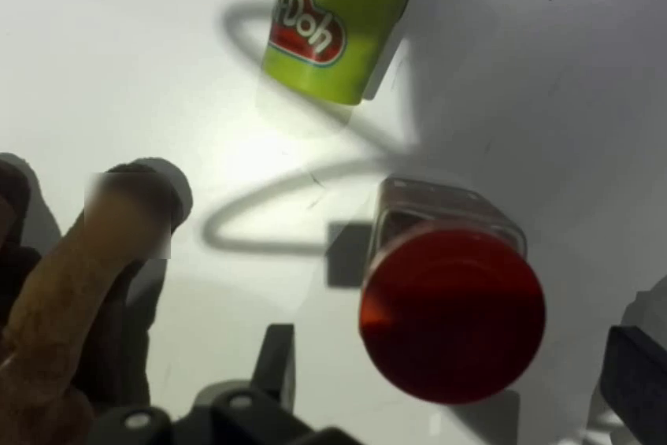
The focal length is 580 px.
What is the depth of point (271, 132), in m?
0.234
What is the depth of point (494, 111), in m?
0.226
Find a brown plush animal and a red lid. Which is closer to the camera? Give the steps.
Brown plush animal: at (12, 316), depth ≈ 19.3 cm
Red lid: at (453, 312), depth ≈ 13.2 cm
Comparison: 13.2 < 19.3
Answer: red lid
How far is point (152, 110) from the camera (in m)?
0.235
